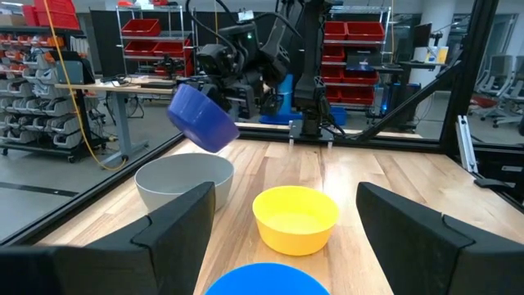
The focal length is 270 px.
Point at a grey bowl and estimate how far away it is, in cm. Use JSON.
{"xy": [169, 175], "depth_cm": 48.0}
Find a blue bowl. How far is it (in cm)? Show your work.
Pixel: (197, 115)
Edges: (174, 96), (228, 143)
Apparent span = √((228 - 174)² + (143 - 96)²) = 72 px
Physical span ≈ 10.0 cm
Depth = focal length × physical span / apparent span = 270 × 10.0 / 72 = 37.5 cm
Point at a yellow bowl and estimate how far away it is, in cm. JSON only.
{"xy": [295, 211], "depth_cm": 41.7}
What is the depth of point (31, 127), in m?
2.591
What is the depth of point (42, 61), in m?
2.332
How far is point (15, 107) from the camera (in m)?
2.567
